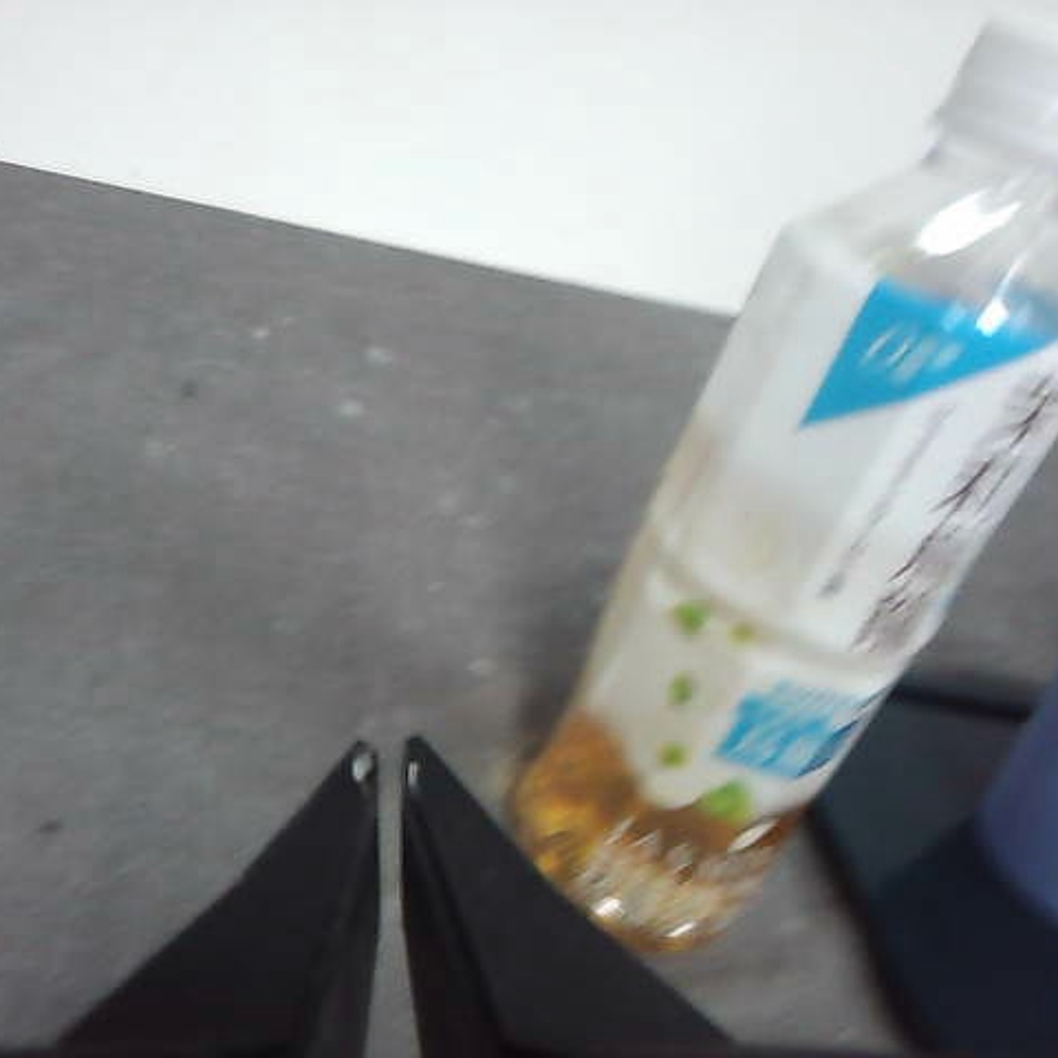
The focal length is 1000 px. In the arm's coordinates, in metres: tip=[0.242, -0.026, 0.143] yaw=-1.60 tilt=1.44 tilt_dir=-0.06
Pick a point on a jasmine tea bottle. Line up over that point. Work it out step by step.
Jasmine tea bottle: pixel (814, 532)
Going straight down, the gripper lands: below the image
Gap right in the image ≈ 0.079 m
Gap up in the image ≈ 0.073 m
Image right, in the arm's axes = (cos(yaw), sin(yaw)) = (cos(-1.60), sin(-1.60)) = (-0.029, -1.000)
Image up, in the arm's axes = (-sin(yaw), cos(yaw)) = (1.000, -0.029)
Move = gap right × image right + gap up × image up = 0.079 × (-0.029, -1.000) + 0.073 × (1.000, -0.029) = (0.071, -0.081) m
Target = tip + move = (0.242, -0.026) + (0.071, -0.081) = (0.313, -0.107) m
Length of the move = √(0.071² + (-0.081)²) = 0.108 m
Already lined up (within 0.02 m)? 0.108 ≥ 0.02, so no
